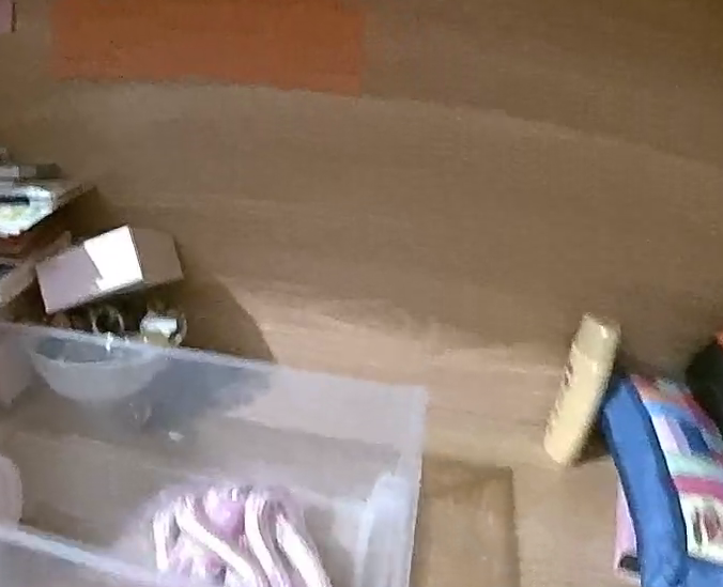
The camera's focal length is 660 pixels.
- Determine whether the cream tube seen at (583, 388) is positioned at a distance of less than 1 meter from the camera. True or false?
- true
- the camera and the spot at pixel (321, 470) less than 0.71 meters apart? True or false?
- true
- Hey, which is nearer the camera, the spot at pixel (358, 576) or the small box seen at (107, 271)?
- the spot at pixel (358, 576)
- does the blue pencil case seen at (701, 527) sit closer to the lens than the spot at pixel (203, 309) does
True or false?
- true
- Say whether the spot at pixel (213, 209) sits closer to the lens than the spot at pixel (329, 525) does. True or false?
- false
- What depth would a depth sensor at the camera report for the spot at pixel (124, 2), in m?
- 0.386 meters
- I want to know how far the spot at pixel (165, 410) is from the camera. (in m)
- 0.363 meters
